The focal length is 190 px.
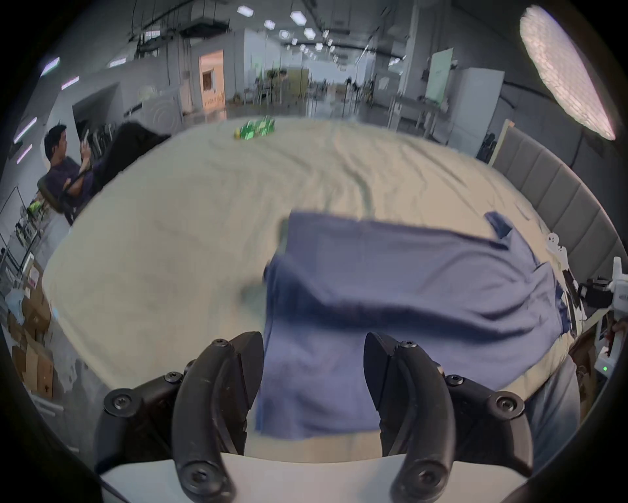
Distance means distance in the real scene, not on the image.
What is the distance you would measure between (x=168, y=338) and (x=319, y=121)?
0.948 metres

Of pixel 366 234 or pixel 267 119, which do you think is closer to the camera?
pixel 366 234

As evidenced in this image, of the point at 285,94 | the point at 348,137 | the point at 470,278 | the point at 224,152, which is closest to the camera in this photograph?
the point at 470,278

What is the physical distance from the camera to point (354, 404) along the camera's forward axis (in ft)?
0.413

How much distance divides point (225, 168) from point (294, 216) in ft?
0.825

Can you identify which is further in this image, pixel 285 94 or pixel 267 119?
pixel 285 94

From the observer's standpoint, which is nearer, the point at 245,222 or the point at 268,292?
the point at 268,292

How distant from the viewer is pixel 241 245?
233 millimetres

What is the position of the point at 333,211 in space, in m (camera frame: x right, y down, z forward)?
(0.031, -0.064, 0.286)

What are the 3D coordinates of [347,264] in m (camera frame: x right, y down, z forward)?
(0.041, 0.015, 0.222)

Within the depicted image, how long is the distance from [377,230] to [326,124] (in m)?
0.696

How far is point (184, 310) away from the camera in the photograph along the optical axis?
17.1cm

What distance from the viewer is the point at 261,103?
4142 mm

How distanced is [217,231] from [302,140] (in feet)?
1.404

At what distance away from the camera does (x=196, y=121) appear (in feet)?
11.227

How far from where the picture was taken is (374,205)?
0.307 m

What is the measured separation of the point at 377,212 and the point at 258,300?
232mm

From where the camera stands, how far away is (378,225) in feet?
0.886

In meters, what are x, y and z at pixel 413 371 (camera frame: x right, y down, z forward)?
(0.035, 0.042, 0.051)

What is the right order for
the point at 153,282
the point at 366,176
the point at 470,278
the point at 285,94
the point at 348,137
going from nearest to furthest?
the point at 153,282, the point at 470,278, the point at 366,176, the point at 348,137, the point at 285,94

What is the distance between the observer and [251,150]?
1.472ft

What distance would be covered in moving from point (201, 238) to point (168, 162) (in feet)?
1.467

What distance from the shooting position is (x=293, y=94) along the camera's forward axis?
455.4cm
